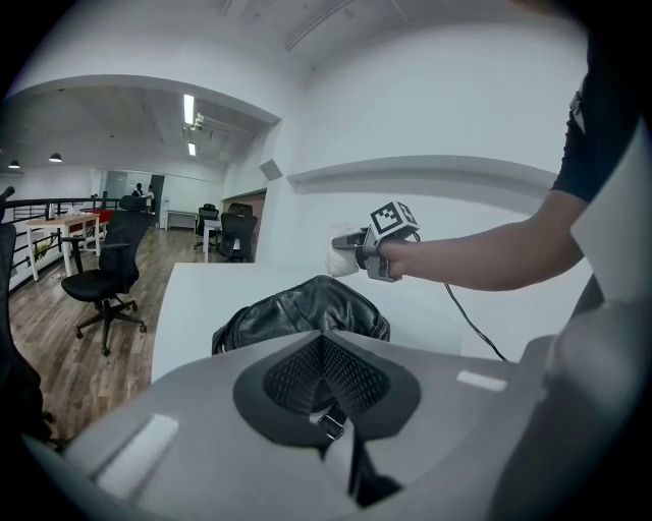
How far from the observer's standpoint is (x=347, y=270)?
389 mm

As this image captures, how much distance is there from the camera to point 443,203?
661mm

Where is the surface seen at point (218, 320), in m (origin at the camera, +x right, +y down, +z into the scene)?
(-0.269, 0.163, 0.343)

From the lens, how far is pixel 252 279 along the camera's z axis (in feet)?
2.113

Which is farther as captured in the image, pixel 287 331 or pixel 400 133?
pixel 400 133

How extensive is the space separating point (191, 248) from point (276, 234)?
2947 mm

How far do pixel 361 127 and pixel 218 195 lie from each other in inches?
221.44

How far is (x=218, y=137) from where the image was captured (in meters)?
3.343

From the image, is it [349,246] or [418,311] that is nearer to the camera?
[349,246]

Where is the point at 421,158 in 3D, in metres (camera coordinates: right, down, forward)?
(0.500, -0.502, 0.611)

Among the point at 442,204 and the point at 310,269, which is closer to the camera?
the point at 442,204

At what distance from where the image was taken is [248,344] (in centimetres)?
26.0

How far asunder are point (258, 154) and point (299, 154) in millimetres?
1785

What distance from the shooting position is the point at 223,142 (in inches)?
143.88

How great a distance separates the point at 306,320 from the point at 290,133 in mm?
1825

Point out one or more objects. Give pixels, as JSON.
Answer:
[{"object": "backpack strap", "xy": [332, 428]}]

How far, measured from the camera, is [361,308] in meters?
0.304

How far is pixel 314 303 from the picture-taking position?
364 mm
